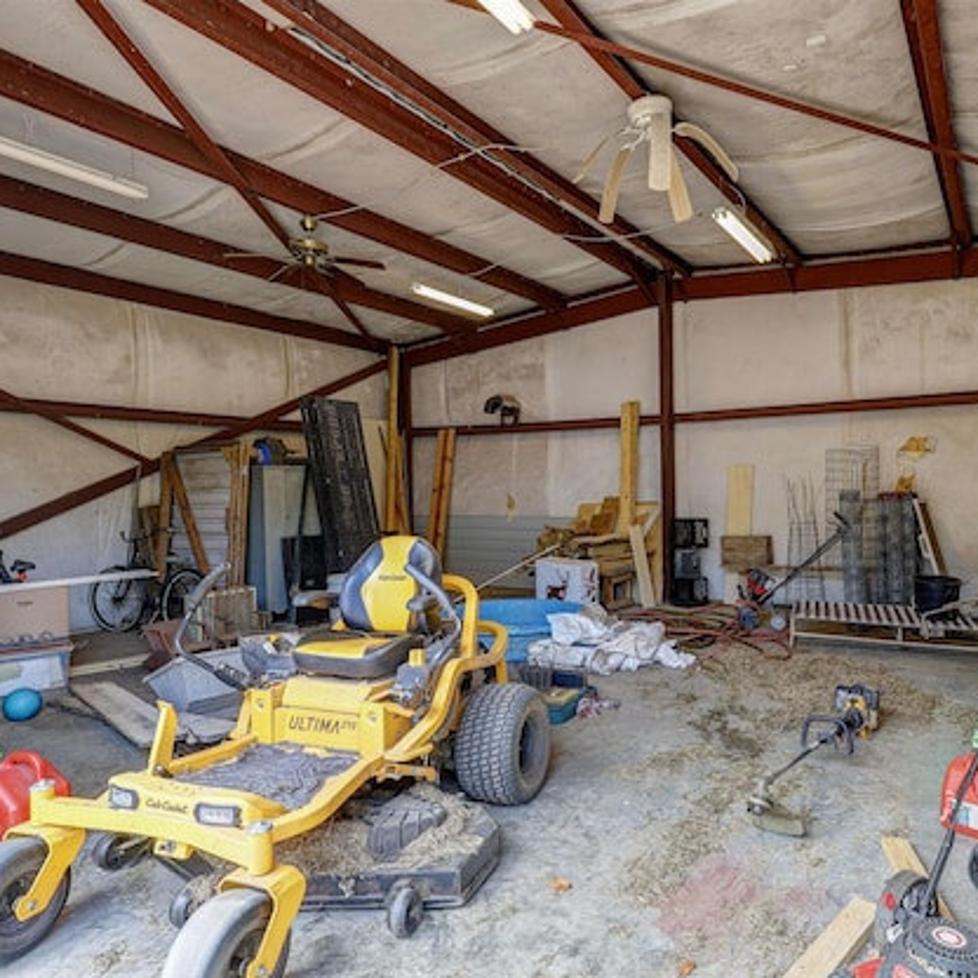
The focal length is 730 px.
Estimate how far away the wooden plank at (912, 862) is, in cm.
257.6
